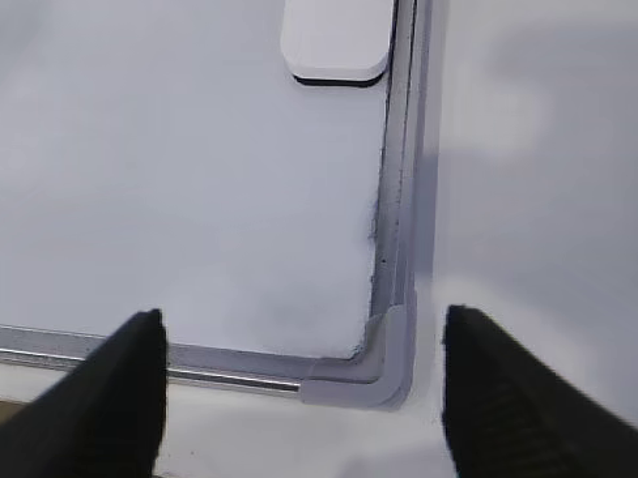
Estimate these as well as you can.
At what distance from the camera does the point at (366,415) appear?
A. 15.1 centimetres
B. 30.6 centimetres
B
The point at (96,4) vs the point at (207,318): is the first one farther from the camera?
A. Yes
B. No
A
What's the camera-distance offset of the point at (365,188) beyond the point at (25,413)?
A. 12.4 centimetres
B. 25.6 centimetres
B
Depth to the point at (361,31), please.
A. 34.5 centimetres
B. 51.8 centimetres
A
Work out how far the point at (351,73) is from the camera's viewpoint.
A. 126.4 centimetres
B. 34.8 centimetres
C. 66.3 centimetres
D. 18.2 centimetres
B
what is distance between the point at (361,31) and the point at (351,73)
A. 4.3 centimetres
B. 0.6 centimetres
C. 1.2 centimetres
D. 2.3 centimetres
D
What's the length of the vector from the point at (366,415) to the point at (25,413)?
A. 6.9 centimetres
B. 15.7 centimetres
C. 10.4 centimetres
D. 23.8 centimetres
D
